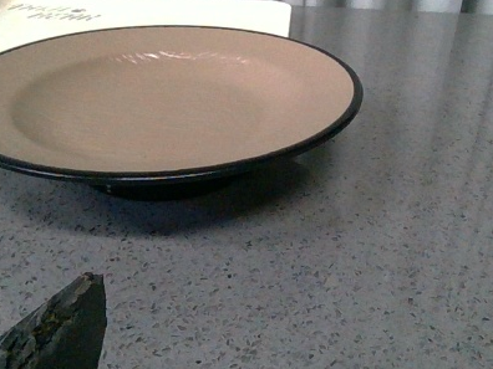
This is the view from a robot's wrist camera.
how far in front of the tool tip is the plate near (150, 97), along the approach
Use cm.
Roughly 23.2 cm
Horizontally speaking, is the plate near (150, 97) right of the tool tip? (Y/N)
N
